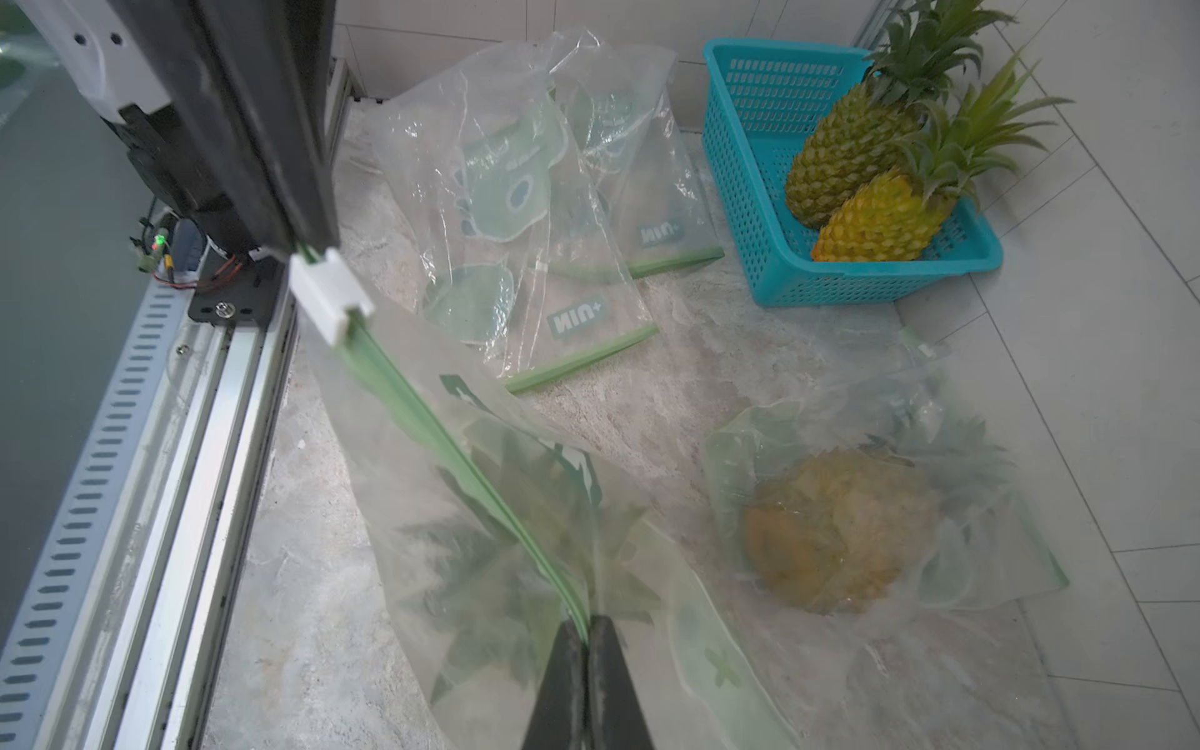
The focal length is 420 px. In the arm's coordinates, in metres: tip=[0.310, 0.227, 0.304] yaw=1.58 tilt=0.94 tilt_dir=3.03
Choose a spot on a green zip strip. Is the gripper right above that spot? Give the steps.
Green zip strip: pixel (531, 379)
Going straight down, the gripper lands at: (523, 629)
Error right in the picture: about -0.009 m
Error up in the picture: about 0.217 m
Picture right, in the arm's axes = (cos(yaw), sin(yaw)) = (cos(1.58), sin(1.58)) = (-0.009, 1.000)
Picture up, in the arm's axes = (-sin(yaw), cos(yaw)) = (-1.000, -0.009)
Move = error right * picture right + error up * picture up = -0.009 * (-0.009, 1.000) + 0.217 * (-1.000, -0.009) = (-0.217, -0.011) m
New position = tip + move = (0.310, 0.227) + (-0.217, -0.011) = (0.093, 0.216) m
Length of the move = sqrt((-0.217)^2 + (-0.011)^2) = 0.217 m
Lined up (within 0.02 m)? 0.217 >= 0.02, so no
